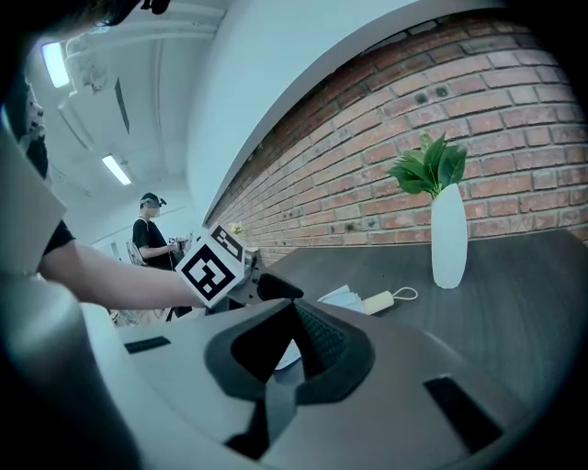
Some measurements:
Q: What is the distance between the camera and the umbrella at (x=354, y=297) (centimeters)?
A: 22 cm
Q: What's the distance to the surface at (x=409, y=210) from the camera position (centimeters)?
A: 38 cm
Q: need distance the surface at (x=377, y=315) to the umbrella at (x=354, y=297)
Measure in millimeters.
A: 79 mm
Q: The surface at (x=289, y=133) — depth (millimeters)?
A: 607 mm
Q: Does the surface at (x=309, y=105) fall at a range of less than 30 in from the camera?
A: Yes
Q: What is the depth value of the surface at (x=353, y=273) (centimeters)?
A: 41 cm
